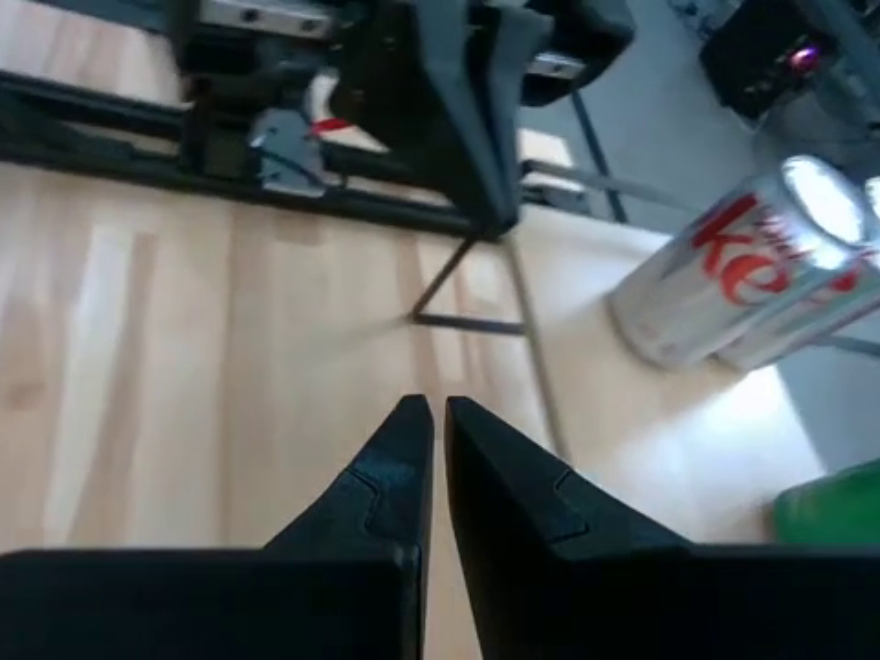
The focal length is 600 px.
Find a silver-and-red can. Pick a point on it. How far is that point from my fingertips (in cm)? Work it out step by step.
Where the fingertips would meet: pixel (449, 424), depth ≈ 10.9 cm
Silver-and-red can: pixel (765, 250), depth ≈ 27.8 cm
Ahead = object depth - fingertip depth = 27.8 - 10.9 = 16.9 cm
Right of the fingertips ≈ 16.5 cm
Down from the fingertips ≈ -5.3 cm
Total distance = √(ahead² + right² + down²) = √(16.9² + 16.5² + (-5.3)²) = 24.2 cm
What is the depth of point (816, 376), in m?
2.107
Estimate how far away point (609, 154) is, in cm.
232.2
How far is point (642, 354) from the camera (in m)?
0.355
